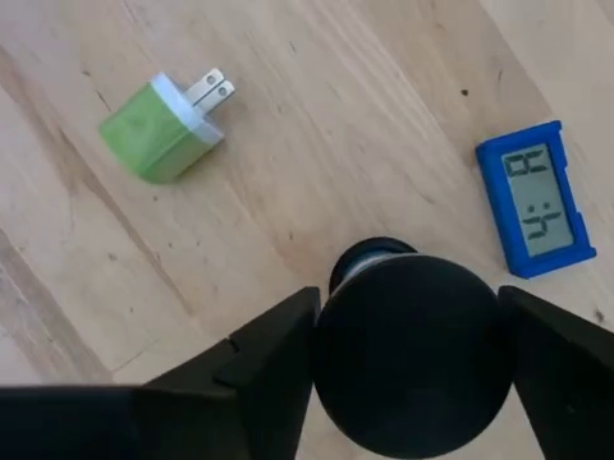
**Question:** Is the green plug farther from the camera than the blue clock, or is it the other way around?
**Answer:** The blue clock.

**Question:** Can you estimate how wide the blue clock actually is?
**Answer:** 1.4 inches.

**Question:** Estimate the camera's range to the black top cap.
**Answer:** 3.7 inches.

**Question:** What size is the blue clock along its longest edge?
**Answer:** 2.5 inches.

